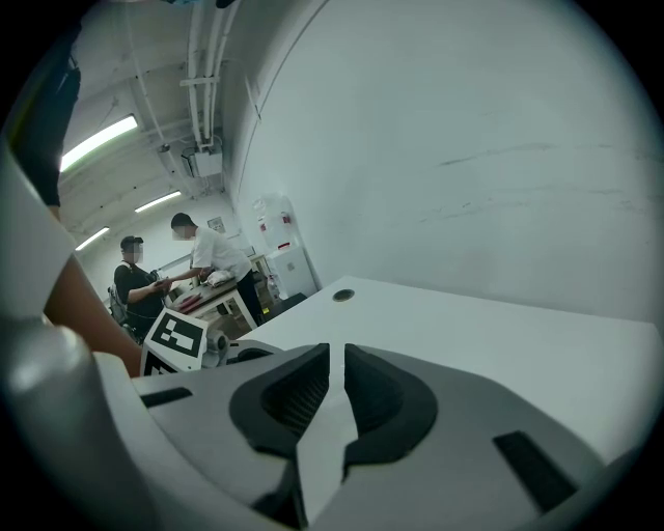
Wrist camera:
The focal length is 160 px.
Q1. Can you tell how far point (459, 198) is from the camera?
A1. Looks like 36.6 cm.

Q2. What's the camera's distance to point (202, 300)?
A2. Close to 93.2 cm.

Q3. How far away does point (274, 262) sit from the point where this was shot?
A3. 119.3 cm, roughly.

Q4. i need the depth for point (230, 176)
A4. It's about 284.2 cm away.

